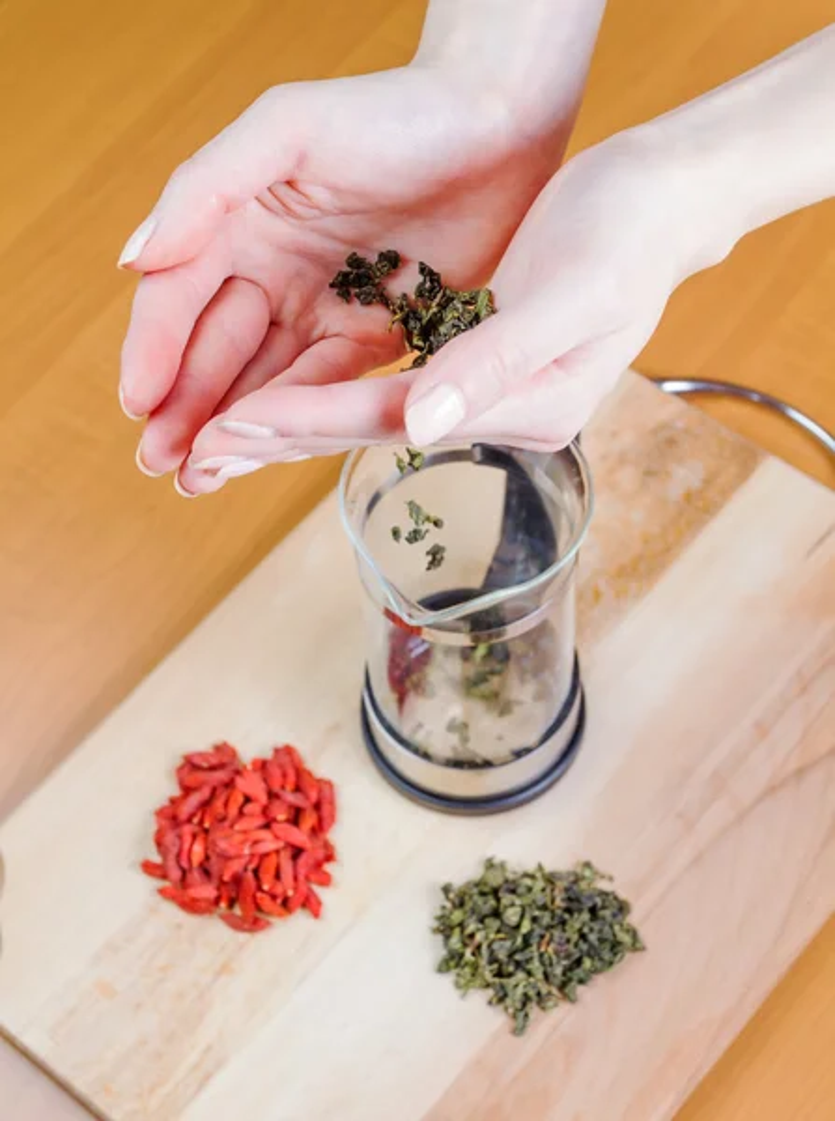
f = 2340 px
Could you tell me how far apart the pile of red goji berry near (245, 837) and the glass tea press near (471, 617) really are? My estimate is 11.7 centimeters.
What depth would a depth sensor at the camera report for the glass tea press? The depth is 80.1 centimeters.
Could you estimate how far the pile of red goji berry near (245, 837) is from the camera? Depth: 83.2 centimeters.
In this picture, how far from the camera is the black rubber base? I'd estimate 84.8 centimeters.
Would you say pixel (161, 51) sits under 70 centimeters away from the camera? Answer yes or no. No.
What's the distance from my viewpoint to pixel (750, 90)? Approximately 76.5 centimeters.
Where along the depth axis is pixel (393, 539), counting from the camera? Close to 81.1 centimeters.
